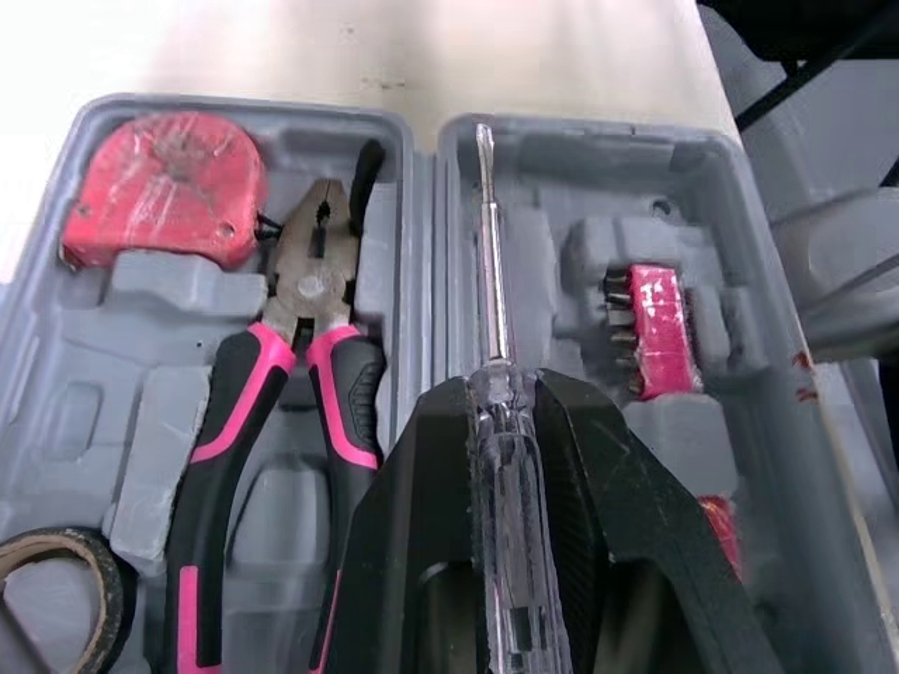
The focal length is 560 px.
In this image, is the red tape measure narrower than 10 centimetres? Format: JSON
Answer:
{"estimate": true}
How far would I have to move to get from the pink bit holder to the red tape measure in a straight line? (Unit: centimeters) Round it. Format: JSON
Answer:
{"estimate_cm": 17}
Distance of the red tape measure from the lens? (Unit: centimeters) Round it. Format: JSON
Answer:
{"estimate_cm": 18}
